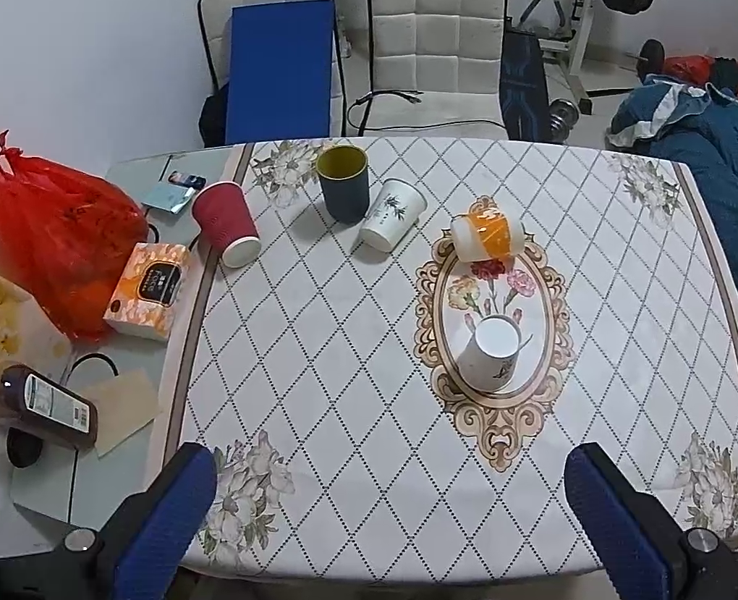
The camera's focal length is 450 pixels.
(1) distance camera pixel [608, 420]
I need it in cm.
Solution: roughly 49.9 centimeters
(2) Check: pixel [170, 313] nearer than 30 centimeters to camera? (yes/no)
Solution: no
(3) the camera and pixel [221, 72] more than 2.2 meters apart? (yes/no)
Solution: no
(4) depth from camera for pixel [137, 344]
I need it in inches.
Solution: roughly 23.6 inches
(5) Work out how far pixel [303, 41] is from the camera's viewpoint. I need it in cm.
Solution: roughly 109.2 centimeters
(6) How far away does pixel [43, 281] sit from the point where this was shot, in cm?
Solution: roughly 52.6 centimeters
